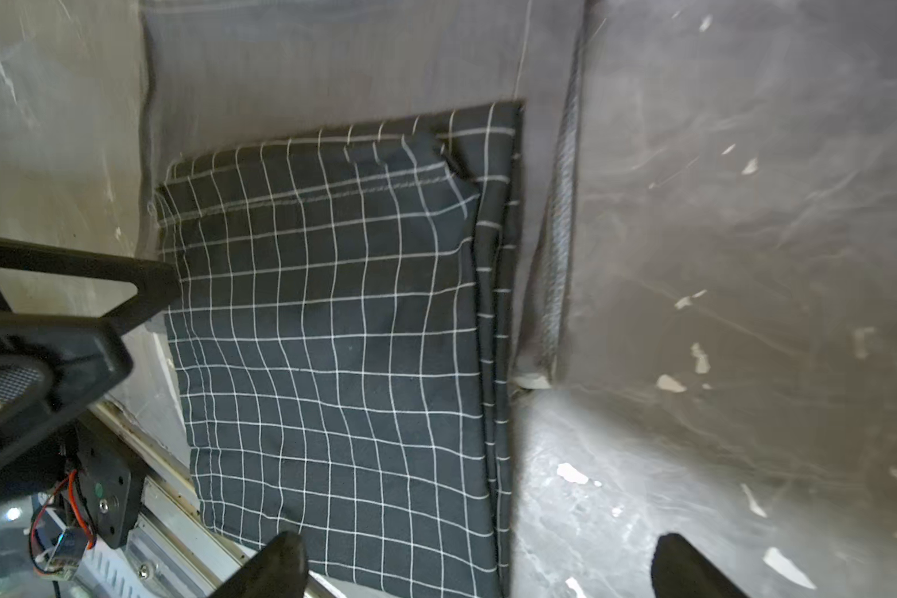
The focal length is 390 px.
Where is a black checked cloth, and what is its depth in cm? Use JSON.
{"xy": [340, 240], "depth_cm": 18.5}
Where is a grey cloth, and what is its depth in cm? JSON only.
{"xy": [274, 66], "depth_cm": 19.8}
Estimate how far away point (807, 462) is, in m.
0.138
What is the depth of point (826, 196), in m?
0.134
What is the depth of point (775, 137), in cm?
13.9
